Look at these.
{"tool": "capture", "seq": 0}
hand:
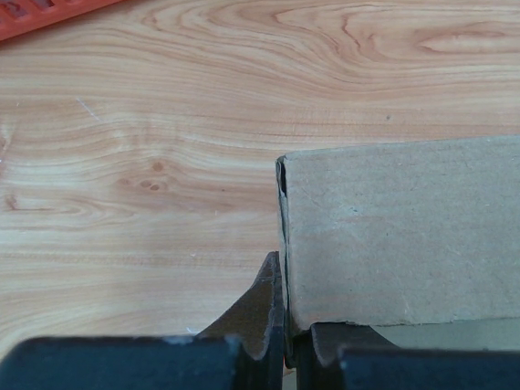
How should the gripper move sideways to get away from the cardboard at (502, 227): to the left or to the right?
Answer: left
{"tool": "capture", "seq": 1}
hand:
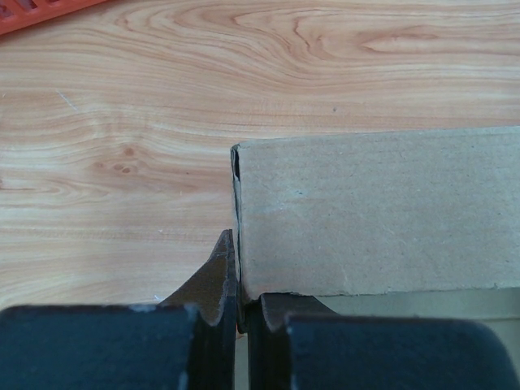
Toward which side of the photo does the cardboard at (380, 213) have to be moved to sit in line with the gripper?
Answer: left
